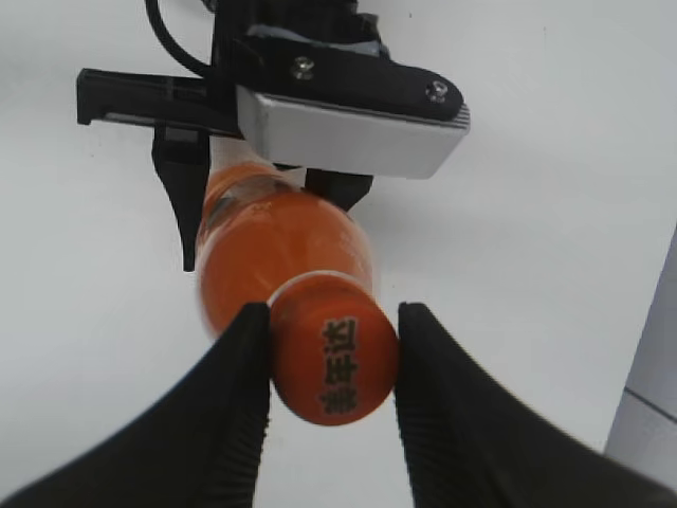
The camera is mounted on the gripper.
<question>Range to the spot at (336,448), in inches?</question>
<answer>Approximately 15.5 in</answer>
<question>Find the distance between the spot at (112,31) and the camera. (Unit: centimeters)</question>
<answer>Approximately 29.8 cm</answer>
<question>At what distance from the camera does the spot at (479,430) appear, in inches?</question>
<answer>Approximately 2.8 in</answer>
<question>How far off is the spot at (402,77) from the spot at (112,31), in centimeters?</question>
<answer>Approximately 21.0 cm</answer>
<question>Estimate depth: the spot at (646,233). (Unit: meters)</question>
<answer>Approximately 0.447 m</answer>
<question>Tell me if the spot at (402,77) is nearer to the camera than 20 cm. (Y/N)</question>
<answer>Y</answer>
